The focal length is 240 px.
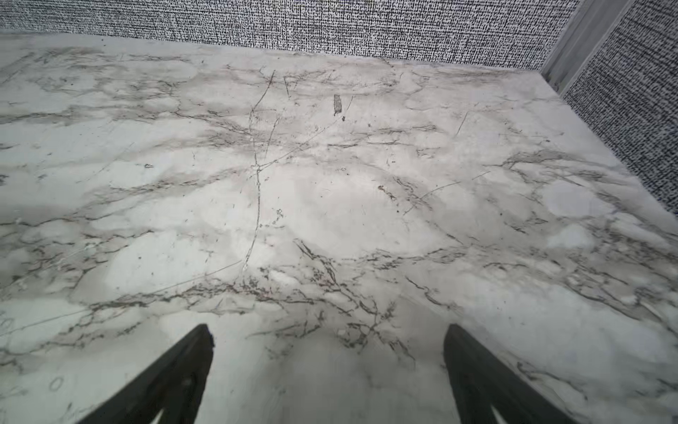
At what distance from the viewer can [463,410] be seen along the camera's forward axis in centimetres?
8.3

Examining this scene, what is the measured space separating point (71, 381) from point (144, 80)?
1.084 feet

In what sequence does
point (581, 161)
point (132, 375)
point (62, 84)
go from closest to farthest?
point (132, 375), point (581, 161), point (62, 84)

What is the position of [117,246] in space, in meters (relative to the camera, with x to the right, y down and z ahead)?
(-0.148, 0.028, 0.165)

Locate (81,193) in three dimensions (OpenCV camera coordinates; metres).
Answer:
(-0.204, -0.008, 0.195)

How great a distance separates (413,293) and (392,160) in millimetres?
120

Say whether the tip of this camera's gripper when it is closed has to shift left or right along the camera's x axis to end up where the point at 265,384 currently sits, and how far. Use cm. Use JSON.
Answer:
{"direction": "left", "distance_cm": 3.1}

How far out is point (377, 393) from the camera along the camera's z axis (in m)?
0.119

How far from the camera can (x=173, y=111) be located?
0.271 m

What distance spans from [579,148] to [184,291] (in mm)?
376

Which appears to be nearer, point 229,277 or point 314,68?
point 229,277

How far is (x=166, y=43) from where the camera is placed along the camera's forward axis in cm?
40.0

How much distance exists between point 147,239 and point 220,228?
0.163 feet

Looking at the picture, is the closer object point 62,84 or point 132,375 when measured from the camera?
point 132,375

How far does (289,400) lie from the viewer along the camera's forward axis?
116mm

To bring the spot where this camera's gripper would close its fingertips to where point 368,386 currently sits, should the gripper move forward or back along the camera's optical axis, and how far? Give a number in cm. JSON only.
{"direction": "forward", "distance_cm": 2.6}

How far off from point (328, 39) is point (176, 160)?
0.326m

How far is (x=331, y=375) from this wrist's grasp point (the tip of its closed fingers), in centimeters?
4.3

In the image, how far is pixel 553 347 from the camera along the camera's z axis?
133 millimetres

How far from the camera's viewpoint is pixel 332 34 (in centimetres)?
40.3

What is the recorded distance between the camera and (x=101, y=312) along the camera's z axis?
0.457ft

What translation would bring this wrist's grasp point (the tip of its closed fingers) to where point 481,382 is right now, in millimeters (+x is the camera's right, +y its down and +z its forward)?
(49, 2, -19)

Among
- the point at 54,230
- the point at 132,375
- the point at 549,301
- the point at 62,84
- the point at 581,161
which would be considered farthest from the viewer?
the point at 62,84

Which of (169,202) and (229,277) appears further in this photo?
(169,202)

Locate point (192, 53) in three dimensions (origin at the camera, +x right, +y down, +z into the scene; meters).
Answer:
(-0.216, -0.223, 0.374)

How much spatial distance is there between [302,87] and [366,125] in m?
0.111

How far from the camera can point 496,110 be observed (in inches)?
11.31
